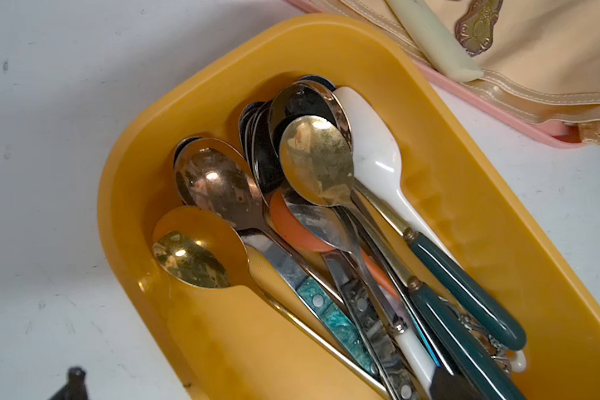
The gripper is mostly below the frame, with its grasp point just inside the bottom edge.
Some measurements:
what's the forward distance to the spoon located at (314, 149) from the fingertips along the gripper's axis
4.9 in
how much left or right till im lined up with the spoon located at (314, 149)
right 1.1 in
